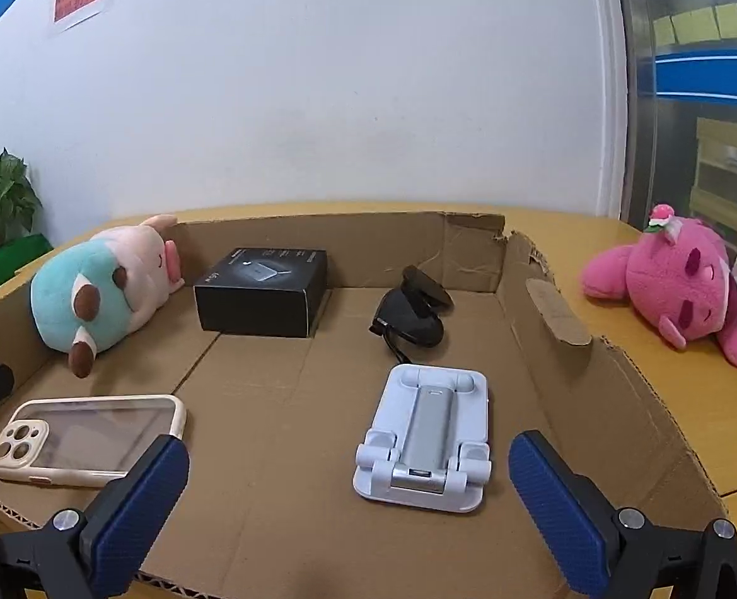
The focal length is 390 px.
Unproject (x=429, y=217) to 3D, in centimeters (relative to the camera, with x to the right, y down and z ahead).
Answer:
(6.0, -8.0, 37.3)

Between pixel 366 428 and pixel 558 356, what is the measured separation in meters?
0.126

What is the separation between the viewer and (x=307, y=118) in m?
0.794

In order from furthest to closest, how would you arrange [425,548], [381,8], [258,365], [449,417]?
1. [381,8]
2. [258,365]
3. [449,417]
4. [425,548]

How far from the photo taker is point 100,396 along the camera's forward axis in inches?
9.30

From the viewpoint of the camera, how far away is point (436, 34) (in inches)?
27.21

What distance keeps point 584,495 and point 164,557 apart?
0.174 metres

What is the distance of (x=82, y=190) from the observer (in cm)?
88.0

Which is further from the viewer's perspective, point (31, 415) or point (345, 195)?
point (345, 195)

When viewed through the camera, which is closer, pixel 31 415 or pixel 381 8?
pixel 31 415

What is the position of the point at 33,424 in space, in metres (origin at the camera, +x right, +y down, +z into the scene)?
(-0.228, 0.082, 0.183)

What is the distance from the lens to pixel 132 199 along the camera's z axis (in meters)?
0.891

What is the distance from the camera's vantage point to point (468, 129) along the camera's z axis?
780 mm

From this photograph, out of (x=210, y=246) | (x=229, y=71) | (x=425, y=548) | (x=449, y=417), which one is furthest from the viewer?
(x=229, y=71)

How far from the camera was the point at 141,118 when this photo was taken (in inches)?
31.35

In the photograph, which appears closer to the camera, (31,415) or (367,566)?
(367,566)

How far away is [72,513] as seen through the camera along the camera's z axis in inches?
2.19

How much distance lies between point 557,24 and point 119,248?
941 millimetres

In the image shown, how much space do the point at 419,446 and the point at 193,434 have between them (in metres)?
0.136

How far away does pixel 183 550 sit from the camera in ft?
0.455

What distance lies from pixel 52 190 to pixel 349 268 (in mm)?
1118

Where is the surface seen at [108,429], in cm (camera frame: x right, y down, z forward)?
(-17.2, 8.4, 20.7)

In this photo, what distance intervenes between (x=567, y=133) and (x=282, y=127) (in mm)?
648
